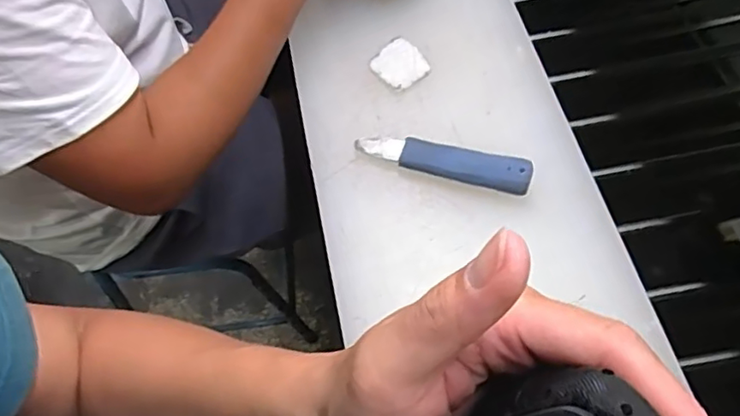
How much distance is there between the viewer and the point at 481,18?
2.039 ft

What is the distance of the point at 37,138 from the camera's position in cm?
42.7

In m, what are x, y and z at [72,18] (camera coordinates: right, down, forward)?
(-0.212, -0.135, 0.422)

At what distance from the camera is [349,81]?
58.1cm

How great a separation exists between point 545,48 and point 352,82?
0.243 meters

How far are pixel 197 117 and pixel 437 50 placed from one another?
250mm

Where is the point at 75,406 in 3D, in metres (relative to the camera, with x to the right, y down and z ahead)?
(-0.177, 0.120, 0.356)

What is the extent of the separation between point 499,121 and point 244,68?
0.790ft

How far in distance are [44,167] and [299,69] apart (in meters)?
0.240

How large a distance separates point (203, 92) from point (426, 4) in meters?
0.275

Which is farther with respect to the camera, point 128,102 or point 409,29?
point 409,29

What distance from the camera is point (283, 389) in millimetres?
274

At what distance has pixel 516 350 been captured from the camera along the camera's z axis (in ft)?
0.678

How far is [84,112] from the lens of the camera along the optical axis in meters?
0.435

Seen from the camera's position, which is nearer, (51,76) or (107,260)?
(51,76)

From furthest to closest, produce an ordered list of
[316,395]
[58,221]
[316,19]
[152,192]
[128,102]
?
[58,221], [316,19], [152,192], [128,102], [316,395]

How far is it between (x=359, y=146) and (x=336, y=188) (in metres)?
0.044

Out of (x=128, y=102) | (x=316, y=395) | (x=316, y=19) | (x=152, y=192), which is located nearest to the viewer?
(x=316, y=395)

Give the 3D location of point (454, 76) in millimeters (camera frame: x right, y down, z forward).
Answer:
(83, -130, 584)

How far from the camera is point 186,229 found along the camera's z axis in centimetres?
71.2

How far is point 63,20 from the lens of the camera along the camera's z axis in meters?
0.415

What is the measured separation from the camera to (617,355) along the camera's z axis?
19.1cm

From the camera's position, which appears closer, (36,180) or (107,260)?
(36,180)
